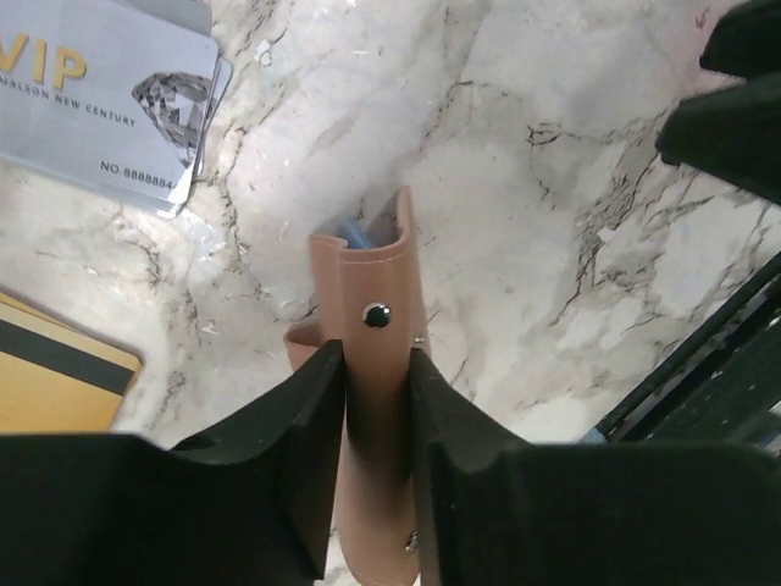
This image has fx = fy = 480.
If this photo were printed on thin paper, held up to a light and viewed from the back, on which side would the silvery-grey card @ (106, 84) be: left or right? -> Right
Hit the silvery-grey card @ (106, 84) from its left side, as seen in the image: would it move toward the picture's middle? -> Yes
